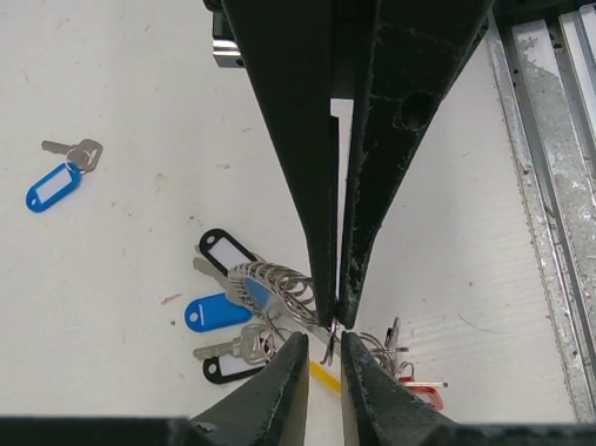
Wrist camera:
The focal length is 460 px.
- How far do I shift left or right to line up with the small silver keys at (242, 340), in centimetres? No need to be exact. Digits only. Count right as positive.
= -5
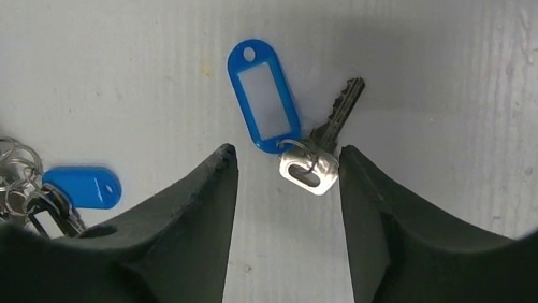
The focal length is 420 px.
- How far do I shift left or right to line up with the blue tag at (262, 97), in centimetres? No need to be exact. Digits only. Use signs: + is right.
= -1
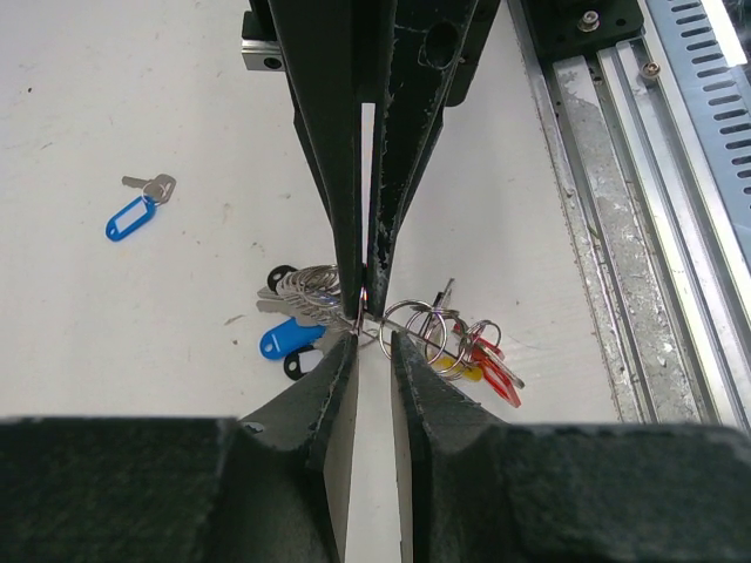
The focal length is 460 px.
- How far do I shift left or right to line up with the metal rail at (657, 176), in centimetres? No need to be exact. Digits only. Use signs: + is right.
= +18
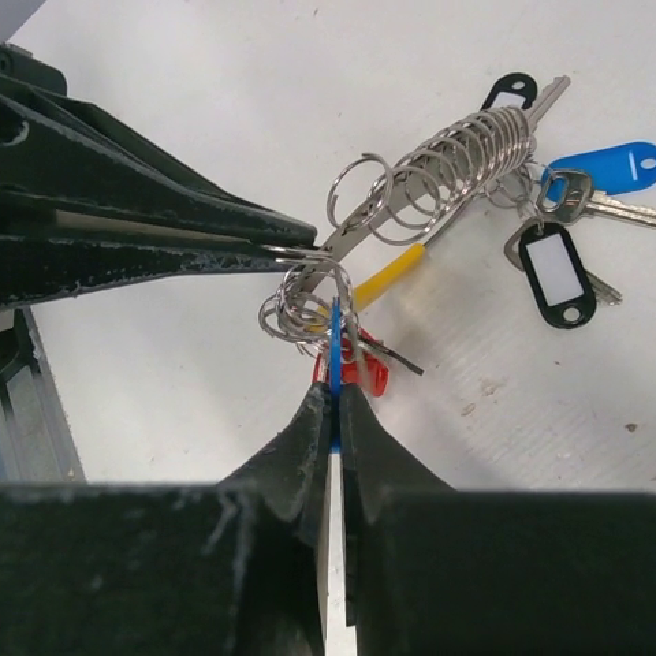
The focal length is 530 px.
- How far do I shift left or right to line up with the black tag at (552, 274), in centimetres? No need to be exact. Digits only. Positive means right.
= +9
